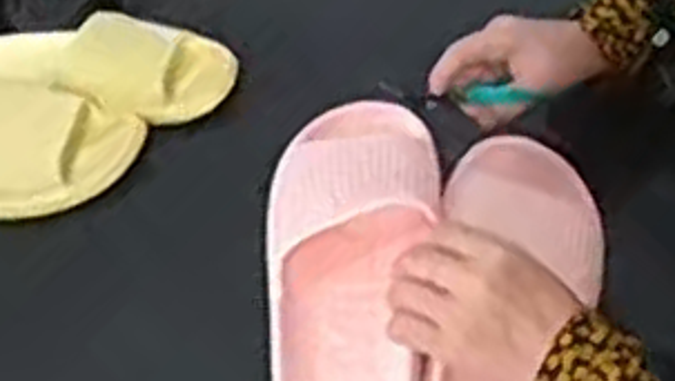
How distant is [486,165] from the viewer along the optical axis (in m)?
0.838

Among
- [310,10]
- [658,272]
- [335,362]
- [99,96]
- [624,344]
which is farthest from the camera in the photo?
[310,10]

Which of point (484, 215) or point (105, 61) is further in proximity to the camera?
point (105, 61)

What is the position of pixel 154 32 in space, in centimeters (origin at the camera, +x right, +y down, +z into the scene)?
(-15.2, -13.3, 112.8)

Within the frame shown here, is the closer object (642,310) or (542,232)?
(542,232)

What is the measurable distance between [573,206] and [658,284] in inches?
5.80

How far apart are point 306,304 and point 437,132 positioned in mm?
182

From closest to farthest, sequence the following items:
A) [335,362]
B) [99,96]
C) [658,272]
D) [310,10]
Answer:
[335,362]
[658,272]
[99,96]
[310,10]

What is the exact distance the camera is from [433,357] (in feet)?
2.461

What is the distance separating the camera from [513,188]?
83.2 cm

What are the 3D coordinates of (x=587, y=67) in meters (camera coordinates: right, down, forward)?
(0.183, -0.090, 0.962)

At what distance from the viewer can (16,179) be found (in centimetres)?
104.7

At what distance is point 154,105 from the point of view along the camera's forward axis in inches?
43.27

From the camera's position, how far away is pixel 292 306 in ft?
2.625

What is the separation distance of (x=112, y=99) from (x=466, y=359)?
0.473 meters

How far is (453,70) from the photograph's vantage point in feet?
3.100

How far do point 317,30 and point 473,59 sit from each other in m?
0.556

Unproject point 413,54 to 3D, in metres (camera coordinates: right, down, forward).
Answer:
(0.085, -0.153, 1.486)

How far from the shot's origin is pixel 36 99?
3.661 ft

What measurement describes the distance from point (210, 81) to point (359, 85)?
0.406 meters

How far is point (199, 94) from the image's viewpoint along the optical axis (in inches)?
44.00

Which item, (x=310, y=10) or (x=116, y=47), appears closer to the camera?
(x=116, y=47)

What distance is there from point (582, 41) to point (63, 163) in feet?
1.343
